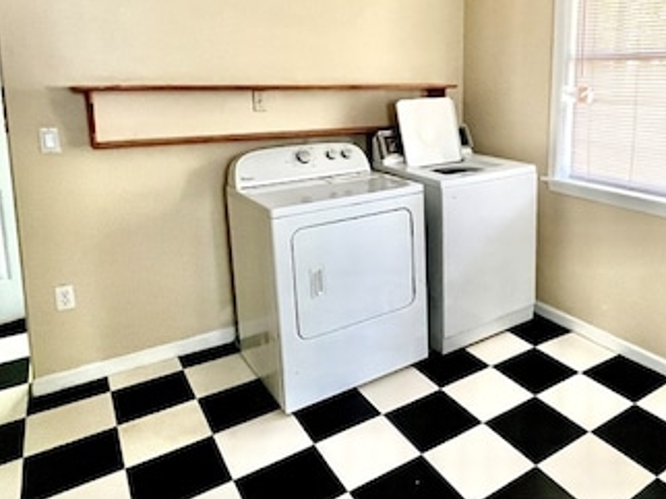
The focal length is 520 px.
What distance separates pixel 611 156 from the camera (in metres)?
2.29

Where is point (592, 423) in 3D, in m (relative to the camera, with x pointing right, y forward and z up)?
(1.05, 2.03, -0.70)

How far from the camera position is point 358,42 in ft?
9.16

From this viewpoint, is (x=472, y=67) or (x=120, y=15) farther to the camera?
(x=472, y=67)

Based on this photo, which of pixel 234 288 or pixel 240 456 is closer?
pixel 240 456

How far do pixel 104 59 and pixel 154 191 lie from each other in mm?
615

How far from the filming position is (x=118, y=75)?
8.04 ft

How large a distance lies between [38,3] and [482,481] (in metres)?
2.48

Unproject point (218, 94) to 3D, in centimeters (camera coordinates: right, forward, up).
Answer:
(-52, 264, 77)

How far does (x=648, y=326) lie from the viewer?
2.26 metres

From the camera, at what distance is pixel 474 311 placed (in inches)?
104

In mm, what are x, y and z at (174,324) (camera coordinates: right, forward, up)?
(-709, 2893, -325)

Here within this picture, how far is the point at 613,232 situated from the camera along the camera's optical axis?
91.5 inches

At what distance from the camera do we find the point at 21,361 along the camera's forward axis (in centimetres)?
308

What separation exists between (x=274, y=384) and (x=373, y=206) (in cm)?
85

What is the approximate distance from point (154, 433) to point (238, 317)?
2.08 feet

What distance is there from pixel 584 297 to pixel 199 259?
6.45 ft

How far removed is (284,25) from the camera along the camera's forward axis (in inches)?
103

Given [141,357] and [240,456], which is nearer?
[240,456]

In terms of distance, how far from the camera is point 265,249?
2.27 metres

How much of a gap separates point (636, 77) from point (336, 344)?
71.3 inches
